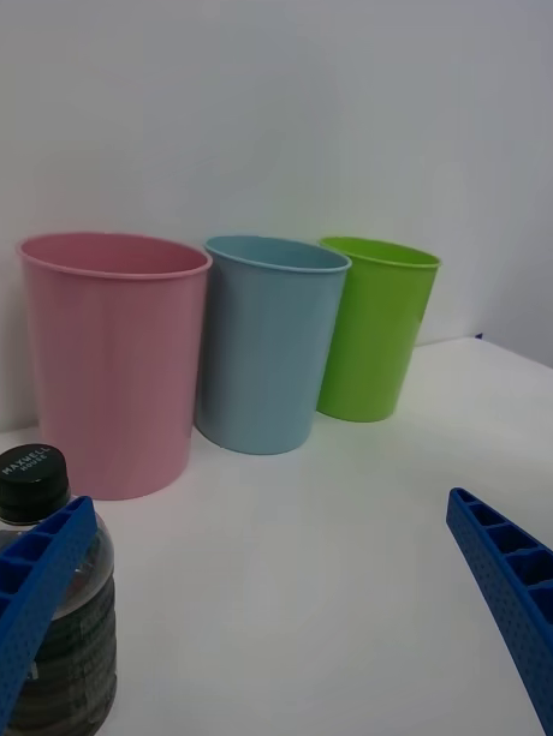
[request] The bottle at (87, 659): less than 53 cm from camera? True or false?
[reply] true
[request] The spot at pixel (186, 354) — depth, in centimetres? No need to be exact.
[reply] Close to 43 cm.
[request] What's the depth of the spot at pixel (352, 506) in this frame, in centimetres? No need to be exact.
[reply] About 48 cm.
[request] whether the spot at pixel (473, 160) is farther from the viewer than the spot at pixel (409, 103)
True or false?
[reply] true
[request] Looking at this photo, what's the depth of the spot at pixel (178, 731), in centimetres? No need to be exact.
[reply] The spot at pixel (178, 731) sits about 27 cm away.
